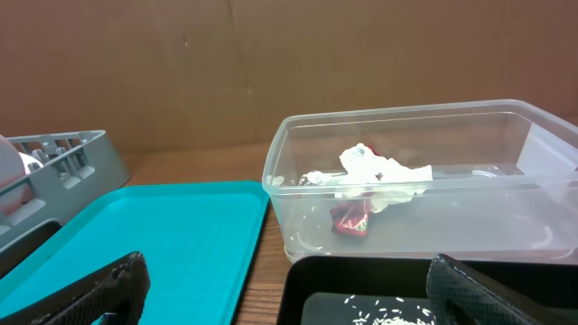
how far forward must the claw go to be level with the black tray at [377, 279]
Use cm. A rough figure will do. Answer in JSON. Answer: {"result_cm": 13}
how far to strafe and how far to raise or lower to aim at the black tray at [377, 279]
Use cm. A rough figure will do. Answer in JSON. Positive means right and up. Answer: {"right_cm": 8, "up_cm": -14}
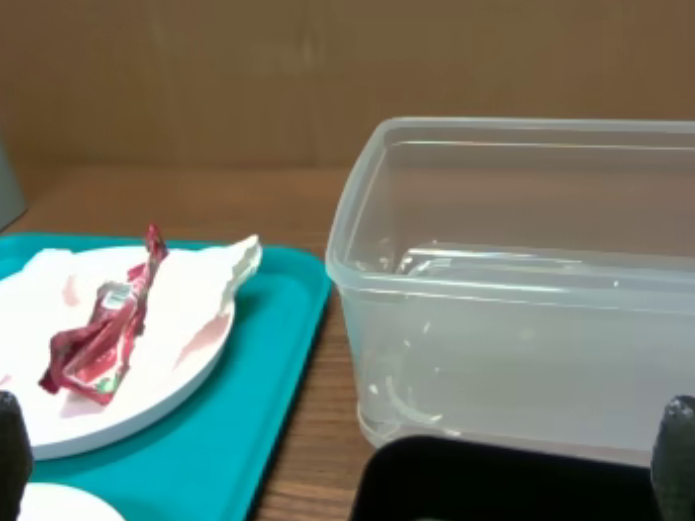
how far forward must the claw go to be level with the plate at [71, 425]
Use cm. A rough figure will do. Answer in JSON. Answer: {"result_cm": 19}
